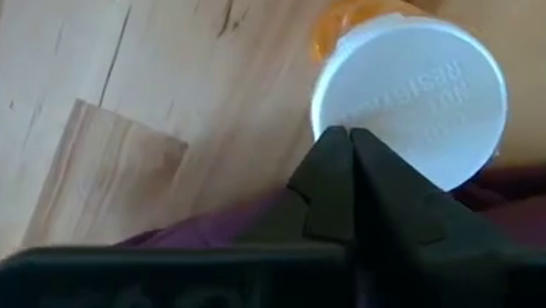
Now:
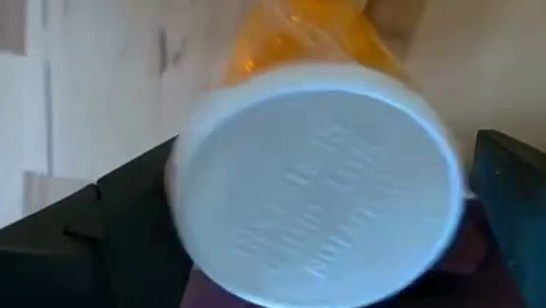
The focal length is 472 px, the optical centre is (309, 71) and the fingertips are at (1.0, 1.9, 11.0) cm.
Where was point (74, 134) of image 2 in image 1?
[132, 74]
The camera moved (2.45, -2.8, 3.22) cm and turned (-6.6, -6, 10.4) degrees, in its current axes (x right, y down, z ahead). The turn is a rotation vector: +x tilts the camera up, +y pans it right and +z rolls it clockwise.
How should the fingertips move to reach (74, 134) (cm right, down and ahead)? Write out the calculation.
Same point in image 1: (132, 74)
Lens distortion: small
With the camera's turn undone = (132, 74) rotated by (6.6, 6, -10.4) degrees = (184, 47)
Parallax in x = 184 − 74 = 110 px
Pixels from centre = 184 − 309 = -125 px
Depth = (focal length × move right − pixels from centre × move ahead) / parallax = (472 × 2.45 − (-125) × 3.22) / 110 = (1156.4 − (-402.5)) / 110 = 1558.9 / 110 = 14.2 cm
Right of the camera = (x − centre x) × depth / focal length = (74 − 309) × 14.2 / 472 = -7.1 cm
Down from the camera = (y − centre y) × depth / focal length = (134 − 71) × 14.2 / 472 = 1.9 cm
From the fingertips = (right, down, depth) − fingertips = (-7.1, 1.9, 14.2) − (1.0, 1.9, 11.0) = (-8.1, 0.0, 3.2) cm
Between the fingers? no
